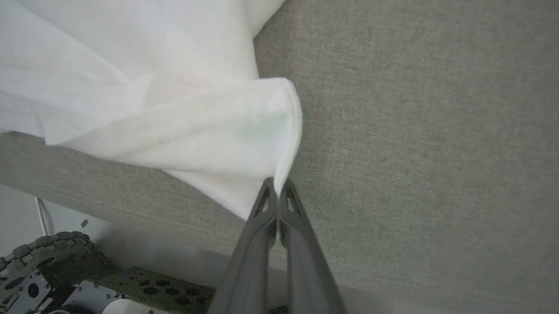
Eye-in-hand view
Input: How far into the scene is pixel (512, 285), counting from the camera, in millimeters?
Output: 112 millimeters.
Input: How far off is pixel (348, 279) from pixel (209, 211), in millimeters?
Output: 90 millimeters.
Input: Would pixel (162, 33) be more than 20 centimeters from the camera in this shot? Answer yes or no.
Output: No.
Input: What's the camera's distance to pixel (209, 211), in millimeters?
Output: 127 millimeters.
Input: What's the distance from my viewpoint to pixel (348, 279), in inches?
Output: 4.8 inches.
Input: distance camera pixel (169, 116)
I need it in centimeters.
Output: 10.6 centimeters.
